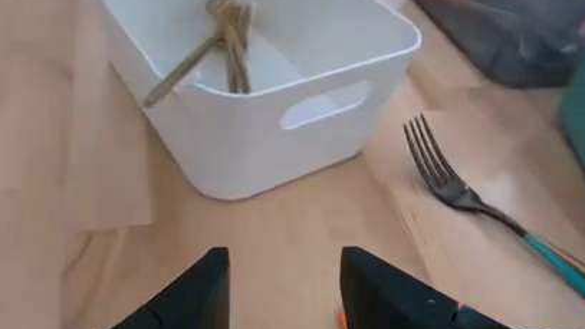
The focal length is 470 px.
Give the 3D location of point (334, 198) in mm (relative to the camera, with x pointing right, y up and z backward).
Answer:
(24, -21, -279)

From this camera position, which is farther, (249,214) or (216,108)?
(249,214)

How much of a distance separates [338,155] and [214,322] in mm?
220

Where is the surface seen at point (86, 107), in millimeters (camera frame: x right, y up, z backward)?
(-135, 38, -296)

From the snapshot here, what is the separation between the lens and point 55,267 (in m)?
0.21

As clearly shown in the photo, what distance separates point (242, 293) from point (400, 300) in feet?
0.51

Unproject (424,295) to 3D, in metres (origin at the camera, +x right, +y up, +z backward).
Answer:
(0.022, -0.022, -0.081)

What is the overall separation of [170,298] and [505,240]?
25.1 cm

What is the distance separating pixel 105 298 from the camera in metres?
0.21

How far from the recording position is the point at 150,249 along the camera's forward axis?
0.751 ft

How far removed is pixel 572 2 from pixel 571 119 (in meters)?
0.08

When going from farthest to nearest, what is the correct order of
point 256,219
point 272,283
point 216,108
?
point 256,219
point 272,283
point 216,108

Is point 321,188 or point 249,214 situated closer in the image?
point 249,214

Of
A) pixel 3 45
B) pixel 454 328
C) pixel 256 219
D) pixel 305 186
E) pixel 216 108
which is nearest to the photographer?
pixel 454 328

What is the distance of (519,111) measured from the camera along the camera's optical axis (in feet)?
1.25

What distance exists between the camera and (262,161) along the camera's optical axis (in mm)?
245

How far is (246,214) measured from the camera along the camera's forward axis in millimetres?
257

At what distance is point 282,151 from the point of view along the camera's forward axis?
248 mm

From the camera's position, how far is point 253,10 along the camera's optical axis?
1.237ft

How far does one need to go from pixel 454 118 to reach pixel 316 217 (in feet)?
0.51

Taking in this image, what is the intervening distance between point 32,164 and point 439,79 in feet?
1.01

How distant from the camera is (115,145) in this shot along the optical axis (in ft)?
0.91
